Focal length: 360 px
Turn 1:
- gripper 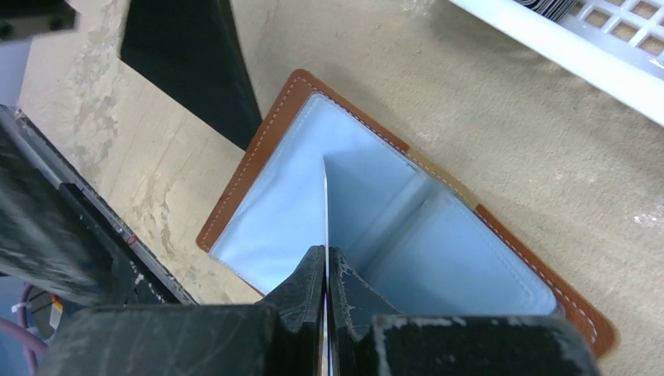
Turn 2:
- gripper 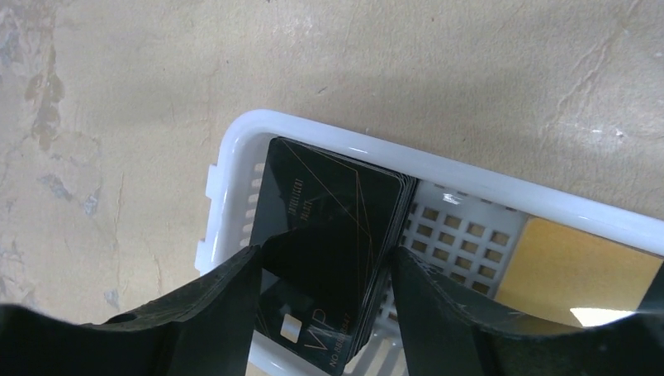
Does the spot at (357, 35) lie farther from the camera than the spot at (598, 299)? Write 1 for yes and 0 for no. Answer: 1
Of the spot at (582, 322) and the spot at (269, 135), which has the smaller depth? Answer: spot at (582, 322)
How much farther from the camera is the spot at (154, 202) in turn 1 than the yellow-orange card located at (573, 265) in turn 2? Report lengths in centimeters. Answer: 16
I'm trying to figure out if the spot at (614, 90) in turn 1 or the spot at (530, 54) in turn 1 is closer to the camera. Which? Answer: spot at (614, 90) in turn 1
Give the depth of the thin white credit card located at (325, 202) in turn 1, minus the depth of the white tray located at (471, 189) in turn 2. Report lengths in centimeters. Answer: 5
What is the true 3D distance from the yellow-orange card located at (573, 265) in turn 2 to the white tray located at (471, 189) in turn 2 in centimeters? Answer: 4
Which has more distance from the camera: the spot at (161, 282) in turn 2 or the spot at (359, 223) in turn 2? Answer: spot at (161, 282) in turn 2
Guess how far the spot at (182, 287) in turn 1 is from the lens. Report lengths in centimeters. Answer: 24
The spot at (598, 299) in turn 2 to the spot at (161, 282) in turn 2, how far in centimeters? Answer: 23
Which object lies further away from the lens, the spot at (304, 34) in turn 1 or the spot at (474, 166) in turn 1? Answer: spot at (304, 34) in turn 1
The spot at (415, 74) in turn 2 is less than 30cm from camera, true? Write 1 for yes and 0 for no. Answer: 1
